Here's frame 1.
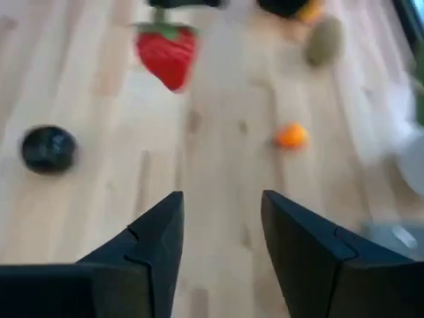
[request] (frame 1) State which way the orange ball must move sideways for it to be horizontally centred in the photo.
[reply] left
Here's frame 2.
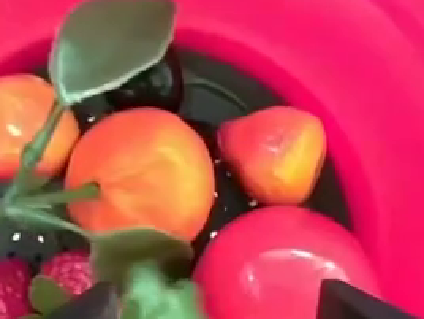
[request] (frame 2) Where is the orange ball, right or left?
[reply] left
